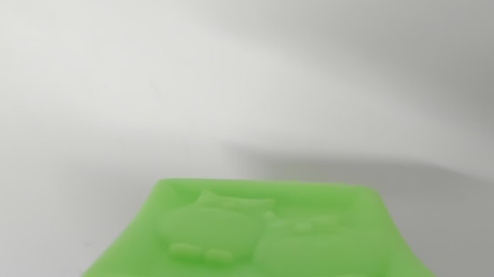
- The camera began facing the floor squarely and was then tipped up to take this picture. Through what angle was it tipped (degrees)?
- Approx. 11°
